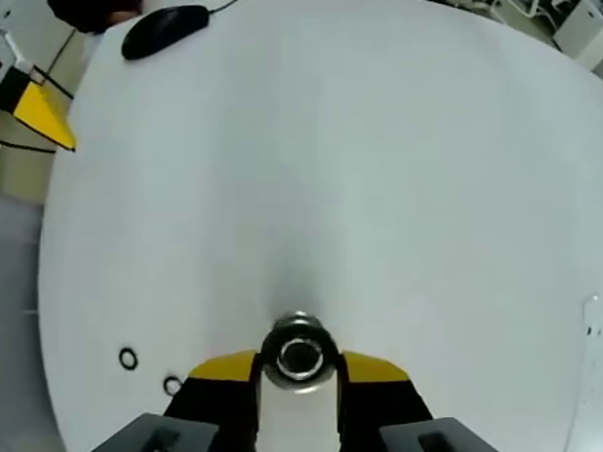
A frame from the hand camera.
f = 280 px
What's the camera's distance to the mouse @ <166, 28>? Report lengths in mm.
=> 230
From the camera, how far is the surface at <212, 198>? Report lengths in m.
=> 0.20
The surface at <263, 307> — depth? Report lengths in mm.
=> 182
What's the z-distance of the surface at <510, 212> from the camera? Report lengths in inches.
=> 8
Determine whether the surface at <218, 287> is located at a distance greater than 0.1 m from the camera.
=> yep
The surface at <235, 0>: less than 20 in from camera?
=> yep
